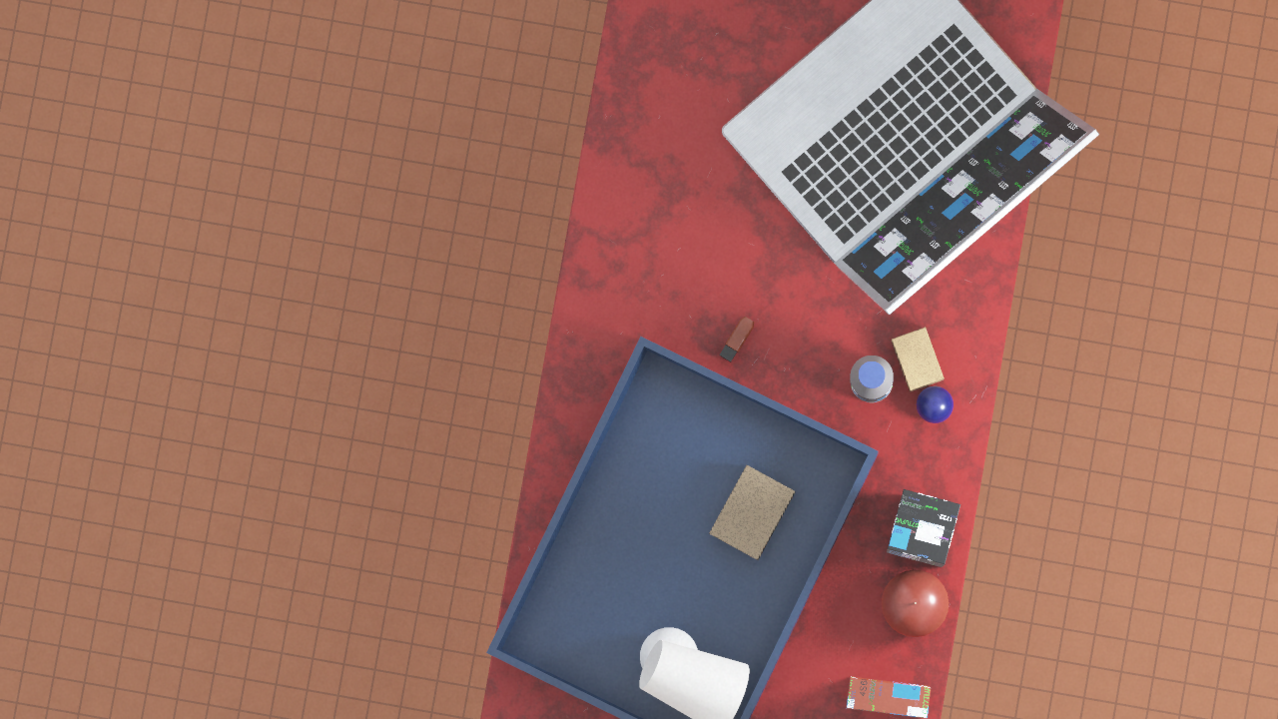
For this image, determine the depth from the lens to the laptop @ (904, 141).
~4.87 meters

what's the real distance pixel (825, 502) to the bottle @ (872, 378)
~0.19 meters

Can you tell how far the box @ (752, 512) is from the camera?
~4.83 meters

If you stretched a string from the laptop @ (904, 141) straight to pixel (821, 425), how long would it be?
~0.35 meters

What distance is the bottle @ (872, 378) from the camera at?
~4.73 meters

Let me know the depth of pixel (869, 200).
~4.87 meters

